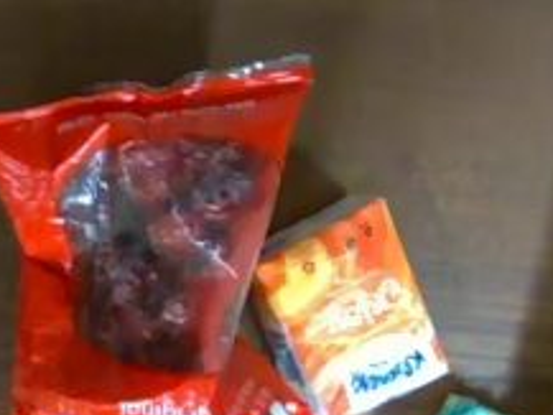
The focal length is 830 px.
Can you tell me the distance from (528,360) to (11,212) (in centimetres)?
23.1

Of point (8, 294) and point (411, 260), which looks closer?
point (8, 294)

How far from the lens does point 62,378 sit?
0.870ft

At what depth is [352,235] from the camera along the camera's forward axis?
1.014 ft

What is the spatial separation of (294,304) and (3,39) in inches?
5.49

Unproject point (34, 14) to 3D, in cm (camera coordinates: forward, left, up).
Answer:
(28.6, 8.4, 6.8)

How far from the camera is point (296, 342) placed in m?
0.311

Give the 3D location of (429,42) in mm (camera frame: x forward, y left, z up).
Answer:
(344, -55, 62)

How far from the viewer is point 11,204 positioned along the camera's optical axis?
0.264 metres

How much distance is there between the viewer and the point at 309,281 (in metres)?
0.306

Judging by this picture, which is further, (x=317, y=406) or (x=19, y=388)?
(x=317, y=406)

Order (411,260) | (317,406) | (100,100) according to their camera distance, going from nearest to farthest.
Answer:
1. (100,100)
2. (317,406)
3. (411,260)

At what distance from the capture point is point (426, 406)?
1.188 feet

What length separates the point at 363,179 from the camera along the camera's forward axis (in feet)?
1.115

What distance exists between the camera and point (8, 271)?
290 mm

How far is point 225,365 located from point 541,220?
0.163 metres

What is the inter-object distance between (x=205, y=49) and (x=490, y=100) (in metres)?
0.118

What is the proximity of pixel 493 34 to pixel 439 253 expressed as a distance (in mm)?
87

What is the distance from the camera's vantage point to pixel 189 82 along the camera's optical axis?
10.54 inches

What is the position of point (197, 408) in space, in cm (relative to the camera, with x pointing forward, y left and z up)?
(25.9, 2.5, -6.3)

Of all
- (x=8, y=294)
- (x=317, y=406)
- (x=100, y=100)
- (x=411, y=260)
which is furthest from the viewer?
(x=411, y=260)

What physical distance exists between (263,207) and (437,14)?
0.389 feet

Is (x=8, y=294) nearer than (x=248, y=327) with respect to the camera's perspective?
Yes
